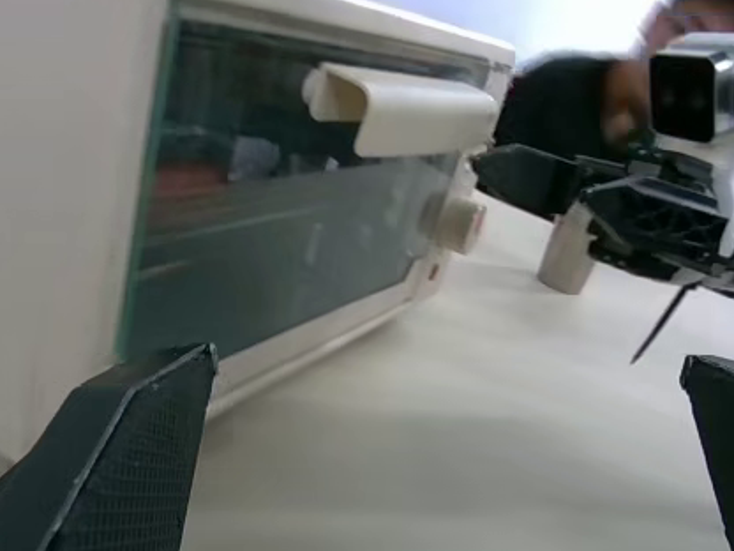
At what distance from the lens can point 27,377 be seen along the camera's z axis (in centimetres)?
22.1

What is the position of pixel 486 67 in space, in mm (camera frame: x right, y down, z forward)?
(62, -108, 368)

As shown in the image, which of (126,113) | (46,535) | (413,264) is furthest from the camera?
(413,264)

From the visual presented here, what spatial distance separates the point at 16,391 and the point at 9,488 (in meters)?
0.18

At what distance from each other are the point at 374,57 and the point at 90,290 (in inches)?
5.99

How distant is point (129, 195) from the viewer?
0.651ft

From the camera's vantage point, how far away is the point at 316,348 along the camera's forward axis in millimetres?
360

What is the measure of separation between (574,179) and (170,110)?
0.785 feet

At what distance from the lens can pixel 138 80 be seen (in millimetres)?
186

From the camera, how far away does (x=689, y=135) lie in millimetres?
332

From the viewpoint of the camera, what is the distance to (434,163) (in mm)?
387

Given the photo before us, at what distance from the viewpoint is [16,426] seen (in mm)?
221

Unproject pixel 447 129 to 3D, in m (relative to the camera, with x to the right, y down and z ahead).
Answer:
(0.035, -0.063, 0.304)

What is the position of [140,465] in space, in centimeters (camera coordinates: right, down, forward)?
(-2.4, 2.0, 7.3)

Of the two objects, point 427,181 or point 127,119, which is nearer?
point 127,119

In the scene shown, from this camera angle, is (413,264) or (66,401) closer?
(66,401)

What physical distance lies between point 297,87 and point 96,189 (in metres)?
0.10

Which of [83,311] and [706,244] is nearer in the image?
[83,311]

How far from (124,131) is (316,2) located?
83 mm

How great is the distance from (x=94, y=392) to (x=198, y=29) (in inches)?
5.79

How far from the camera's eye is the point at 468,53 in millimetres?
345

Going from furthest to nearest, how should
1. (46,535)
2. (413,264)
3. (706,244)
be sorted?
(413,264), (706,244), (46,535)

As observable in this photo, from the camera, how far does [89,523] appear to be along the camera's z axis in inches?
2.46
